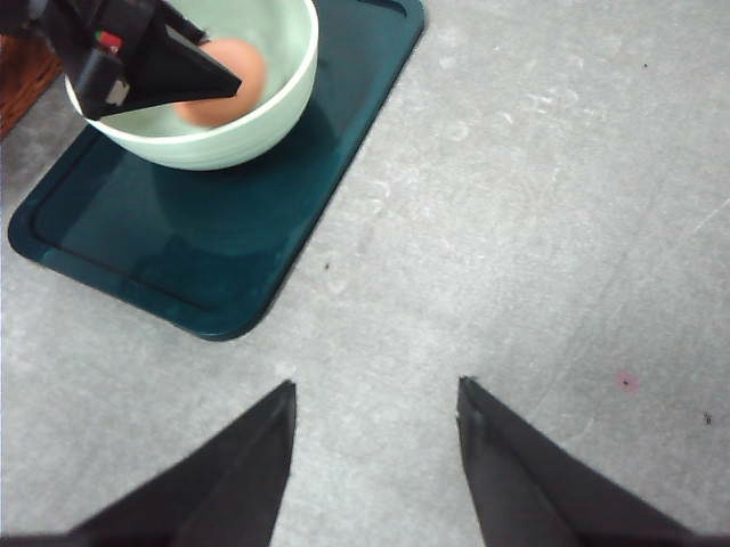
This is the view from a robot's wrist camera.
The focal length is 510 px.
Q1. distance camera point 361,284
(A) 47 cm
(B) 80 cm
(C) 16 cm
(D) 27 cm
A1. D

Q2. distance camera point 654,279
(A) 14 cm
(B) 26 cm
(C) 49 cm
A2. B

Q3. distance camera point 350,80
(A) 62 cm
(B) 33 cm
(C) 117 cm
A3. B

Q4. distance camera point 521,498
(A) 4 cm
(B) 8 cm
A4. B

Q5. distance camera point 152,440
(A) 16 cm
(B) 24 cm
A5. B

Q6. distance camera point 662,89
(A) 68 cm
(B) 32 cm
A6. B

